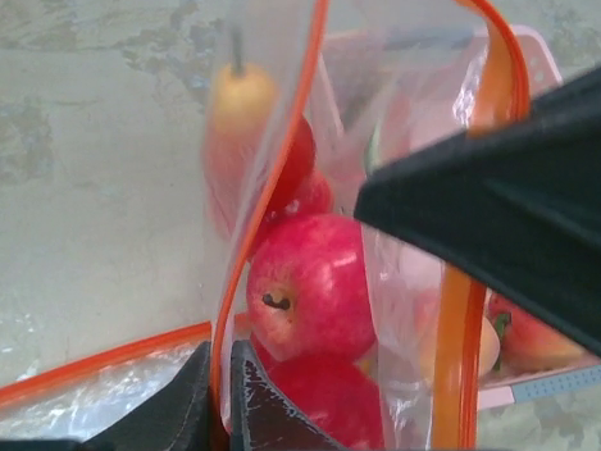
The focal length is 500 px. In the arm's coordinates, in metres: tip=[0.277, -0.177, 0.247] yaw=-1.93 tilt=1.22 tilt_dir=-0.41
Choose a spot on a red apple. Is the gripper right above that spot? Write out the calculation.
Red apple: at (306, 294)
Going straight down, the gripper lands at: (191, 420)
Error right in the picture: about 0.046 m
Error up in the picture: about 0.044 m
Picture right, in the arm's axes = (cos(yaw), sin(yaw)) = (cos(-1.93), sin(-1.93)) = (-0.352, -0.936)
Picture up, in the arm's axes = (-sin(yaw), cos(yaw)) = (0.936, -0.352)
Move = error right * picture right + error up * picture up = 0.046 * (-0.352, -0.936) + 0.044 * (0.936, -0.352) = (0.025, -0.059) m
Goal = tip + move = (0.277, -0.177) + (0.025, -0.059) = (0.302, -0.236) m
Length of the move = sqrt(0.025^2 + (-0.059)^2) = 0.064 m
Lined up (within 0.02 m)? 0.064 >= 0.02, so no
